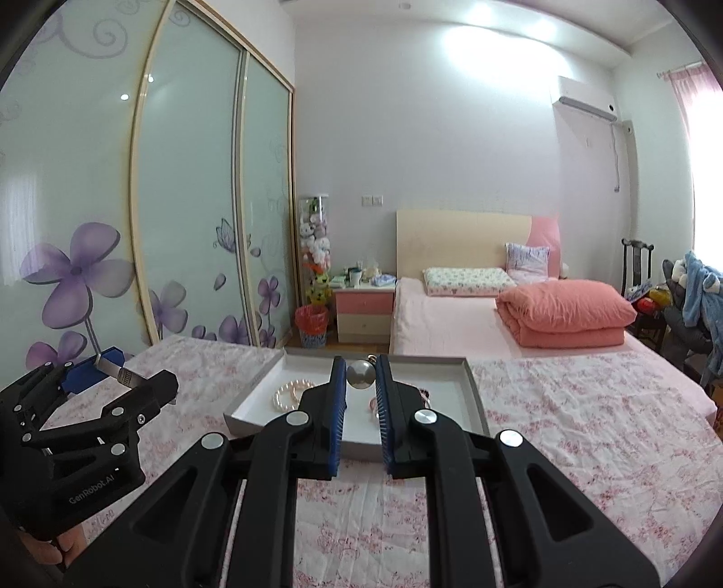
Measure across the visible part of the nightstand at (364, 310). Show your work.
Actual size ≈ 45.8 cm
Edge pixels: (364, 284), (364, 342)
Size in the image = 342 − 284 = 58 px
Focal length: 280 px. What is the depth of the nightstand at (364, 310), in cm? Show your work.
Depth = focal length × actual size ÷ size in the image = 280 × 45.8 ÷ 58 = 221.1 cm
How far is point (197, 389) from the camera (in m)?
0.399
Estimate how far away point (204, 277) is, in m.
1.253
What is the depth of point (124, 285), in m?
0.715
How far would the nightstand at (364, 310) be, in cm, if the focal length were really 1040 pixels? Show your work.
Depth = focal length × actual size ÷ size in the image = 1040 × 45.8 ÷ 58 = 821.2 cm
